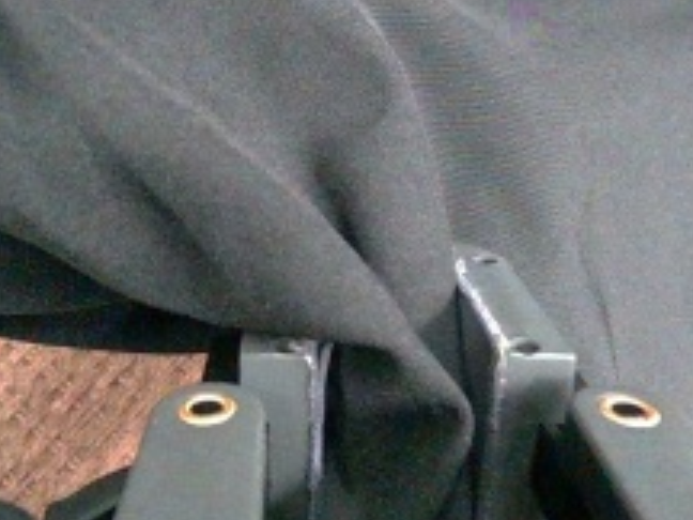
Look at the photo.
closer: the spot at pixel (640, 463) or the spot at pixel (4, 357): The spot at pixel (640, 463).
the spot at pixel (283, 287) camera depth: 0.083 m.
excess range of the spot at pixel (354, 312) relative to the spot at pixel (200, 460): 0.021 m.
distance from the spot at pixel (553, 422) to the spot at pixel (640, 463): 0.014 m.
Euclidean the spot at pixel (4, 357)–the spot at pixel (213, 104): 0.307 m.
